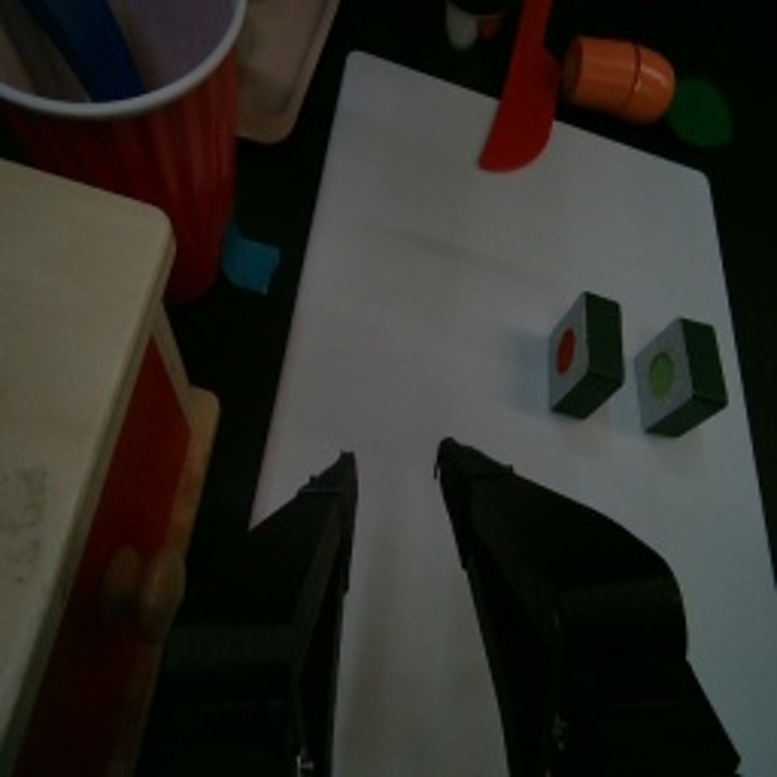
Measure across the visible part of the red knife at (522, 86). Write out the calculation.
Physical size ≈ 3.8 cm
Edge pixels: (504, 81), (556, 96)
Apparent size = √((556 − 504)² + (96 − 81)²) = 54 px
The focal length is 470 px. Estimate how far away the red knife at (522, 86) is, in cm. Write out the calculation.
Depth = focal length × physical size / apparent size = 470 × 3.8 / 54 = 33.1 cm
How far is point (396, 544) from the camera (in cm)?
20.8
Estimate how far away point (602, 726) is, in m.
0.065
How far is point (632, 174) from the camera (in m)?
0.309
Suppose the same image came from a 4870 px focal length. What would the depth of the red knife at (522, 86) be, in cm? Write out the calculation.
Depth = focal length × physical size / apparent size = 4870 × 3.8 / 54 = 342.7 cm
